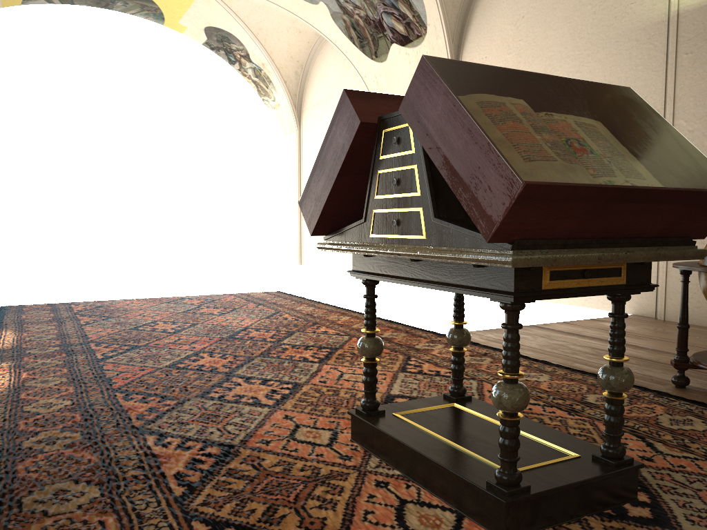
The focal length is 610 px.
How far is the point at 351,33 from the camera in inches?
551

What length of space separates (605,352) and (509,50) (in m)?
6.66

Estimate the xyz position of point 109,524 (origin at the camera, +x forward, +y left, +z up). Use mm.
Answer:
(2594, 1034, -1047)

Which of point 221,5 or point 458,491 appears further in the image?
point 221,5

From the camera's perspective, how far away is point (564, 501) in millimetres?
2593

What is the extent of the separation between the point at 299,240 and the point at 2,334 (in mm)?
12618

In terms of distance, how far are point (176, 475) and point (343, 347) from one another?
333 centimetres

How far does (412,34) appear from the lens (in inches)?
492

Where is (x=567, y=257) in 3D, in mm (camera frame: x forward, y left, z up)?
(2261, -789, 75)

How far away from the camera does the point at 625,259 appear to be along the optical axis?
7.95 ft

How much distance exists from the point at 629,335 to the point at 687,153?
5005 mm

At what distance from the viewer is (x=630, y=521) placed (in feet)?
8.58

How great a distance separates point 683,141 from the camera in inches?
108

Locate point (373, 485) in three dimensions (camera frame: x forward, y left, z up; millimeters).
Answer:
(2977, -96, -1013)

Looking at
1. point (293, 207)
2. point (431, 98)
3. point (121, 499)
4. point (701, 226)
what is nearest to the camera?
point (431, 98)

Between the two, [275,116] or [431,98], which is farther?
[275,116]

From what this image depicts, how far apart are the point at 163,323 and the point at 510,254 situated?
6469mm

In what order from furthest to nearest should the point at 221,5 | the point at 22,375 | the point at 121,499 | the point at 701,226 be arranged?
1. the point at 221,5
2. the point at 22,375
3. the point at 121,499
4. the point at 701,226

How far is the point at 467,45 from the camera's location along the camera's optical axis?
11840 mm

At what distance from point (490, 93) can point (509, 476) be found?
5.05 feet

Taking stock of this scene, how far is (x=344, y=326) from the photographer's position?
7611 millimetres

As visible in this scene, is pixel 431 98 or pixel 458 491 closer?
pixel 431 98

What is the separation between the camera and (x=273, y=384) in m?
4.87
